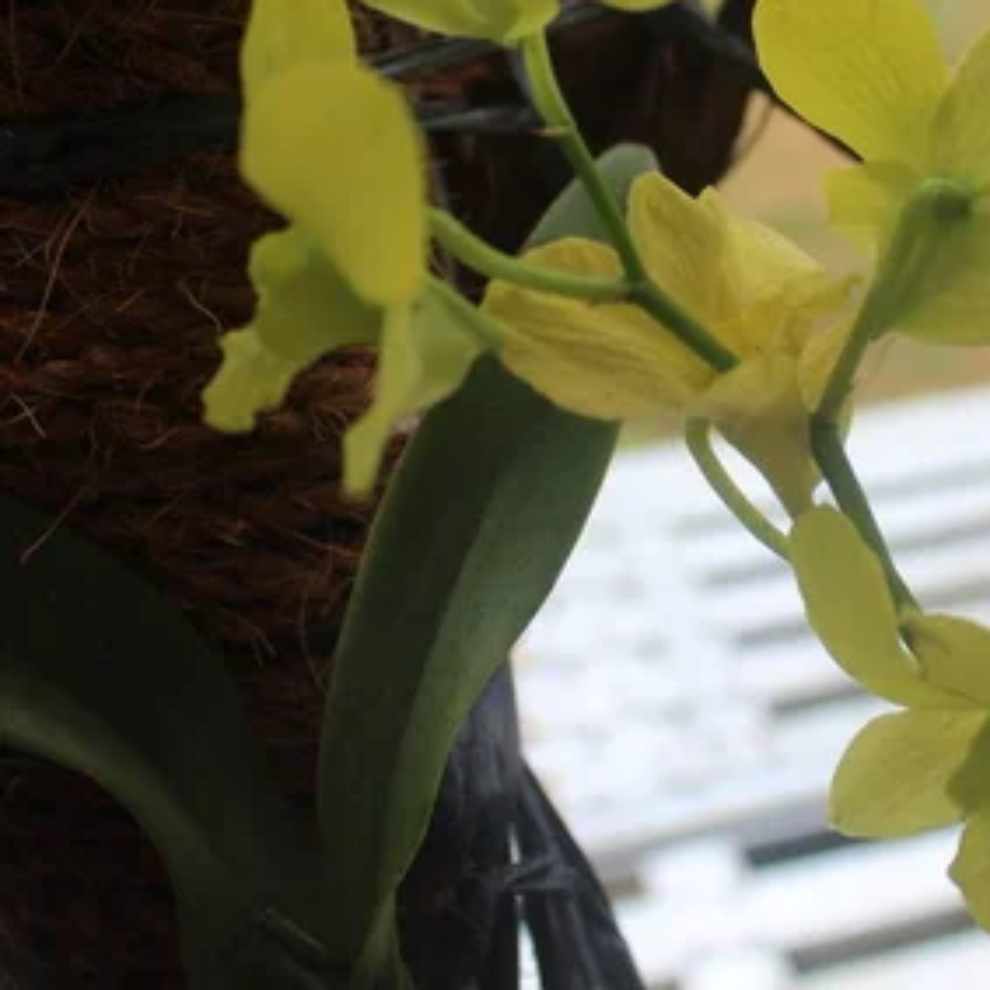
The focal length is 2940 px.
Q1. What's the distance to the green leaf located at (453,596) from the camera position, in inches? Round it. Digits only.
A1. 17

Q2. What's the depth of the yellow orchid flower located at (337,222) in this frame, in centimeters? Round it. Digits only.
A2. 34

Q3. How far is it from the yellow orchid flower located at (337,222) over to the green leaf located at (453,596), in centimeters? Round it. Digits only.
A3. 10

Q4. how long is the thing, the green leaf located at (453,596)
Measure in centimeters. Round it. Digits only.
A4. 12

